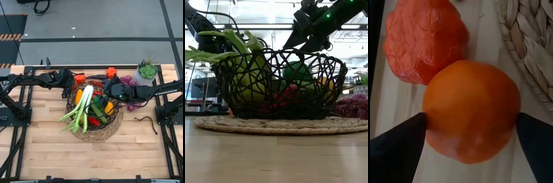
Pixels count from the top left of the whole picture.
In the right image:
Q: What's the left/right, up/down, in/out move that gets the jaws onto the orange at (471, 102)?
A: left 0.3 centimetres, up 1.9 centimetres and back 1.2 centimetres
